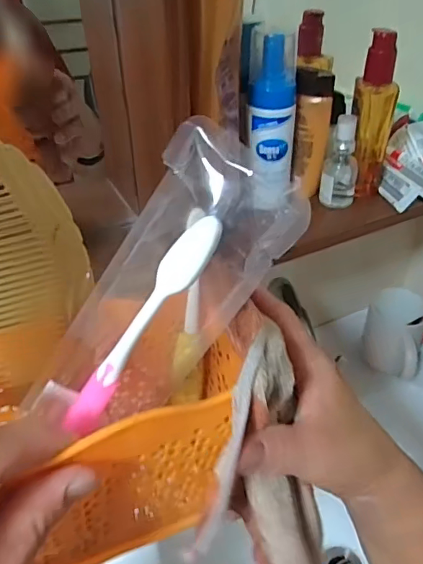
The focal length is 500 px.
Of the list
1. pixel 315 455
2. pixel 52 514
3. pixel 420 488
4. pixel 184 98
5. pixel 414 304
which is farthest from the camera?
pixel 414 304

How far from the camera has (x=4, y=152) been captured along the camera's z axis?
18.9 cm

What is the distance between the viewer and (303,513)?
268 mm

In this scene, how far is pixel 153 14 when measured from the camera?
314 mm

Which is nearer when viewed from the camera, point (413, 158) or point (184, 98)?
point (184, 98)

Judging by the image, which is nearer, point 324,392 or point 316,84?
point 324,392

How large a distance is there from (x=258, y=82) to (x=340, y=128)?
0.092 m

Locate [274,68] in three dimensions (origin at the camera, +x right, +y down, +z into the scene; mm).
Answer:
(56, -186, 434)

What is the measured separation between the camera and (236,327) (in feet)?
0.724

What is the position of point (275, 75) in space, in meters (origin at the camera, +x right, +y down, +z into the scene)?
(0.057, -0.181, 0.437)

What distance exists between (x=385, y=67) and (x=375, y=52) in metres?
0.017

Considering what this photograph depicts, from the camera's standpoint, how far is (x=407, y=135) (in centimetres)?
55.1

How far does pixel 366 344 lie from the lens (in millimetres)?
690

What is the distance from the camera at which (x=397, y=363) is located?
2.097 feet

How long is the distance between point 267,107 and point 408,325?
350 mm

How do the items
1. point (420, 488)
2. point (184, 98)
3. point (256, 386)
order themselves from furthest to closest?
point (184, 98) → point (420, 488) → point (256, 386)

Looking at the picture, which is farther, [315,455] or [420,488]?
[420,488]

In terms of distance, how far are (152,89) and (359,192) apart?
258 millimetres

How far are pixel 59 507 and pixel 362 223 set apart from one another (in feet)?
1.403

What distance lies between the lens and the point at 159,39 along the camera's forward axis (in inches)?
12.51

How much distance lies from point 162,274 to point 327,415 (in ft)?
0.445

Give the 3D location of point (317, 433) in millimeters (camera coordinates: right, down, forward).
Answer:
(52, 75, 242)

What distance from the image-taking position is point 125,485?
21.1 cm
